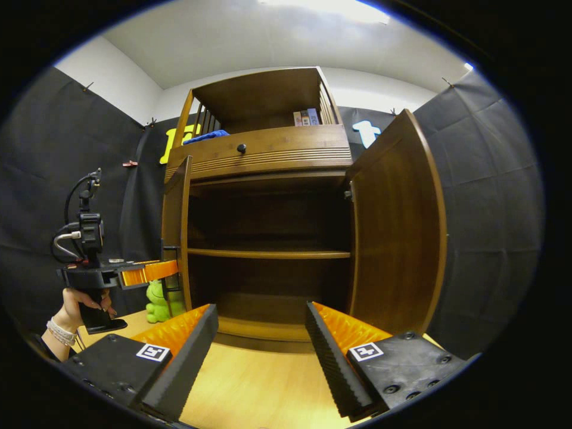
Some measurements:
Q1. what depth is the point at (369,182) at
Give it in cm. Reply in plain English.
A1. The camera sees the point at (369,182) at a depth of 33.4 cm.

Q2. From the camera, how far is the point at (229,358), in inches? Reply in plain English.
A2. The point at (229,358) lies at roughly 15.9 in from the camera.

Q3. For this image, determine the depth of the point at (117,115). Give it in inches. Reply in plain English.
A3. Along the camera's viewing axis, the point at (117,115) is 28.1 in out.

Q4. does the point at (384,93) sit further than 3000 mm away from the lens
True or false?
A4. False.

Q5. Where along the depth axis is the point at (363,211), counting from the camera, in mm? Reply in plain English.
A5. Relative to the camera, the point at (363,211) sits at a depth of 372 mm.

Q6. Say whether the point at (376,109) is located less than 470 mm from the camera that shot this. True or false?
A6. False.

